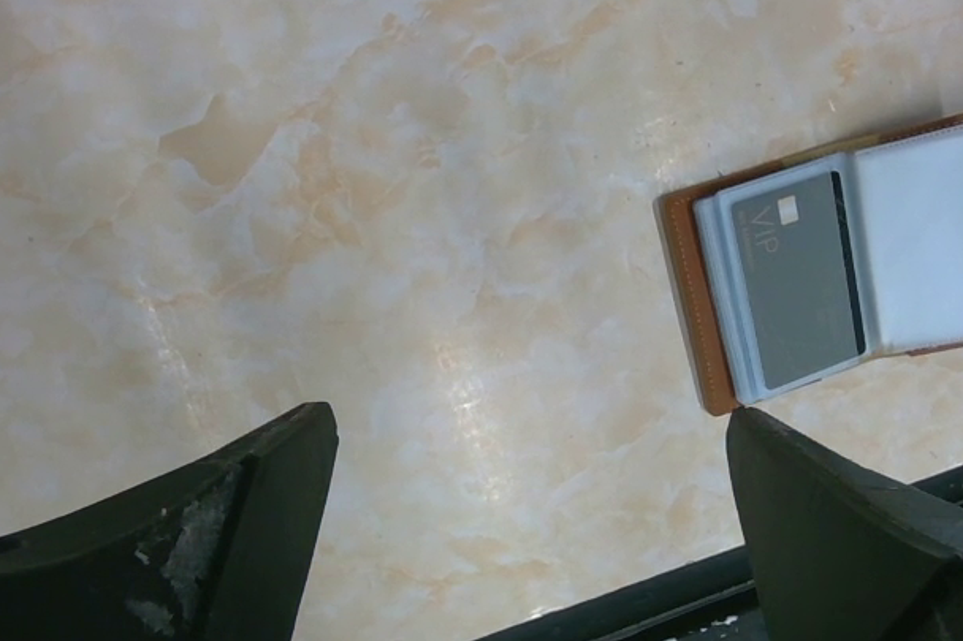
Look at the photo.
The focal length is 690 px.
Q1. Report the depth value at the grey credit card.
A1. 29.1 cm

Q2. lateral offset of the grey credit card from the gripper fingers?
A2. 11.3 cm right

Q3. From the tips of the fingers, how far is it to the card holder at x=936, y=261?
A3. 23.6 cm

